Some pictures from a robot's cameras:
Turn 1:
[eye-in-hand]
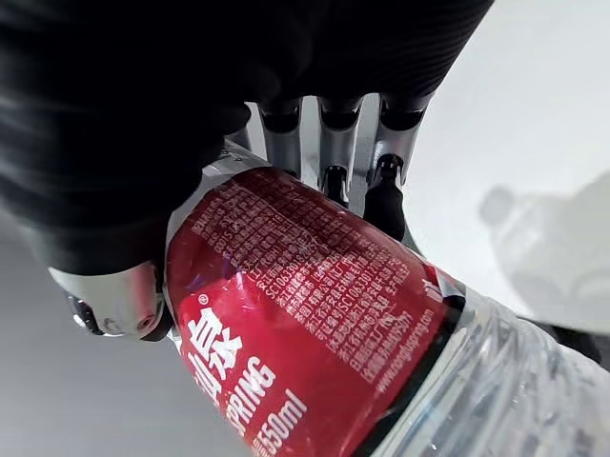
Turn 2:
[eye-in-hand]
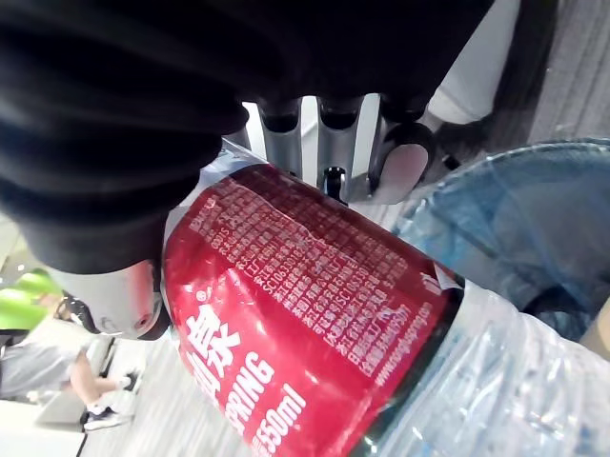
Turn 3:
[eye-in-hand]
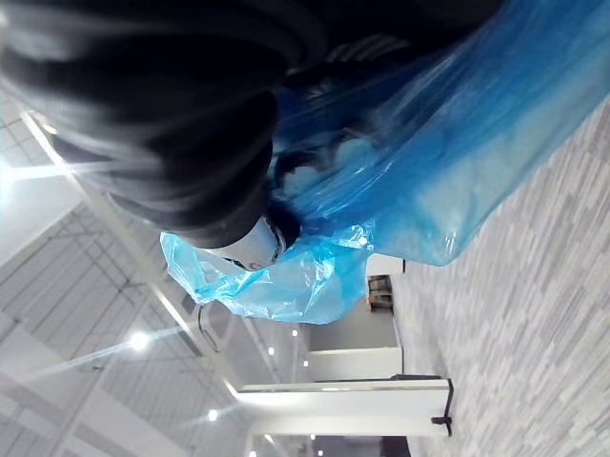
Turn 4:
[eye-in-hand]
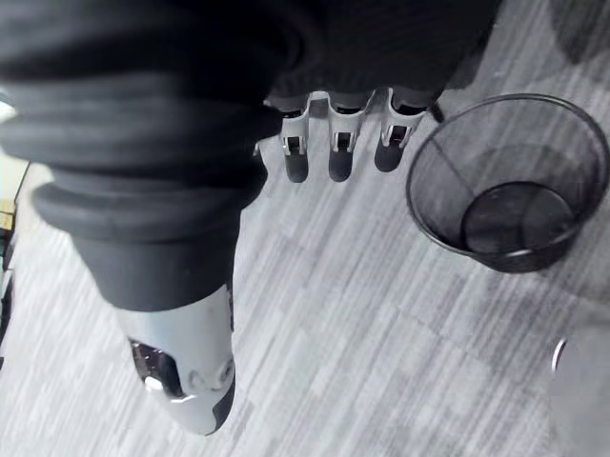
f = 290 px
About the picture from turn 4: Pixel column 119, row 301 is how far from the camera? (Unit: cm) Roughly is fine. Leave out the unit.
6
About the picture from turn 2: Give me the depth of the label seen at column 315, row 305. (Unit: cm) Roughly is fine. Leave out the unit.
7
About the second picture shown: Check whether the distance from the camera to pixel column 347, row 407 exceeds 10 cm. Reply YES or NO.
NO
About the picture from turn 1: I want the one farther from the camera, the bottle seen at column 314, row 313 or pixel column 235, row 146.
pixel column 235, row 146
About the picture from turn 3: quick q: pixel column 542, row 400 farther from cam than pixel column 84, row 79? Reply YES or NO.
YES
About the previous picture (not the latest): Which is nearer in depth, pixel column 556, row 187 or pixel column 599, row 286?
pixel column 599, row 286
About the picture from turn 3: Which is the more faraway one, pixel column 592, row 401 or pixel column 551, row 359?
pixel column 551, row 359
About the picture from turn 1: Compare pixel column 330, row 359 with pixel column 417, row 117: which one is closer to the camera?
pixel column 330, row 359
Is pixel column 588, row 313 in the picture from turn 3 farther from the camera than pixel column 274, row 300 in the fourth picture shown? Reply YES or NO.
YES
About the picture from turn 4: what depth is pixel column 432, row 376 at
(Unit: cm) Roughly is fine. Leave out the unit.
62
